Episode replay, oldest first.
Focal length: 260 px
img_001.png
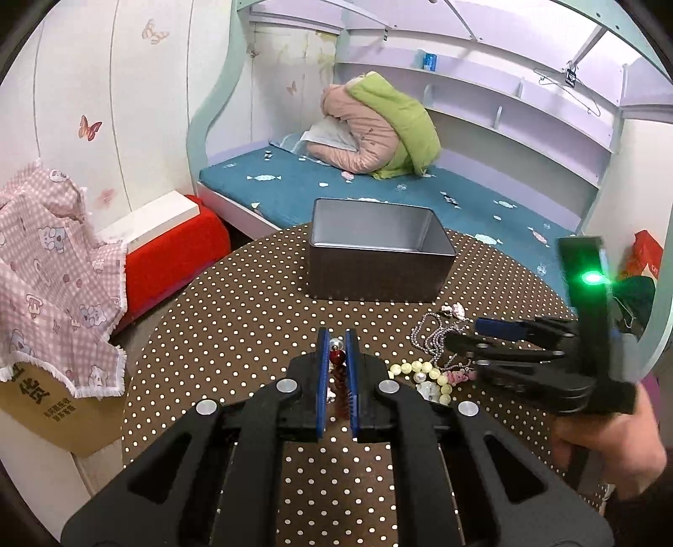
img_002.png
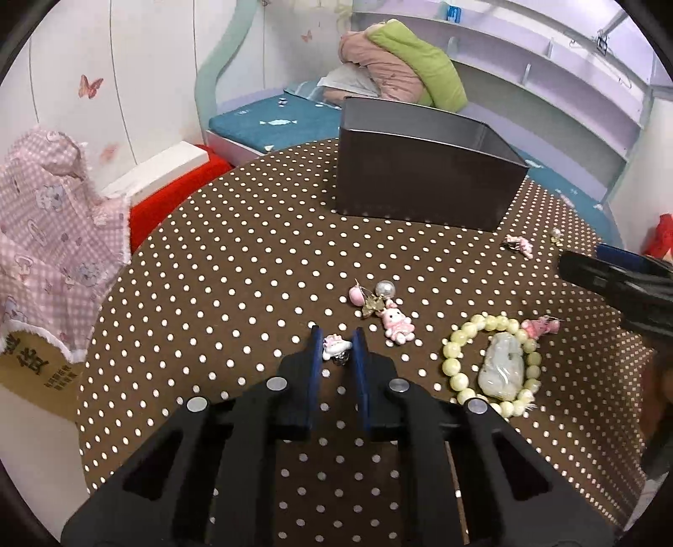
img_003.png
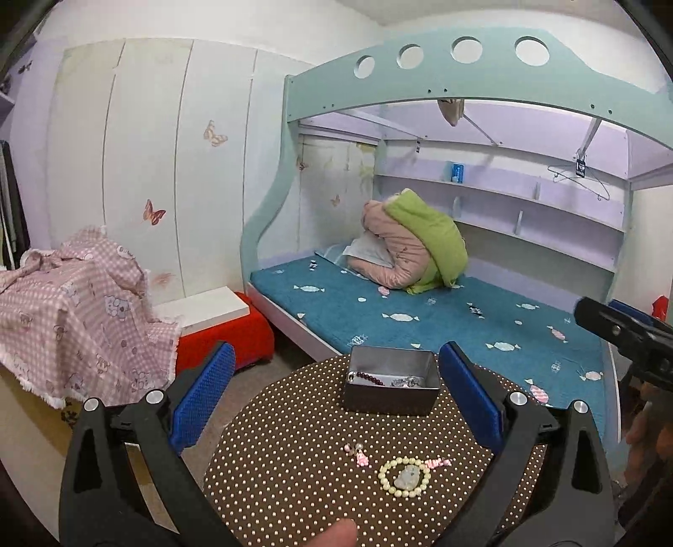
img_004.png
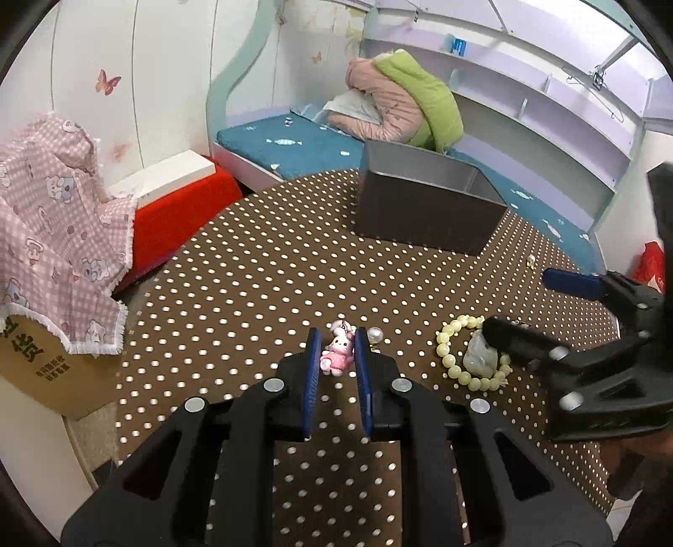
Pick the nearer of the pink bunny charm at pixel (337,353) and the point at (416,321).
the pink bunny charm at pixel (337,353)
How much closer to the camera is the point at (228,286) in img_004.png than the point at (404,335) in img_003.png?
33.5 inches
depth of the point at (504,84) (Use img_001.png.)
about 37.3 inches
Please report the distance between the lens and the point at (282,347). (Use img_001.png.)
about 8.7 inches
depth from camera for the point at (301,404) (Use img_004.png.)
about 2.7 inches
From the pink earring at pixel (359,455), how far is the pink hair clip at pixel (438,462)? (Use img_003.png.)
about 4.4 inches
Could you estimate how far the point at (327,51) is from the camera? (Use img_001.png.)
about 52.6 inches
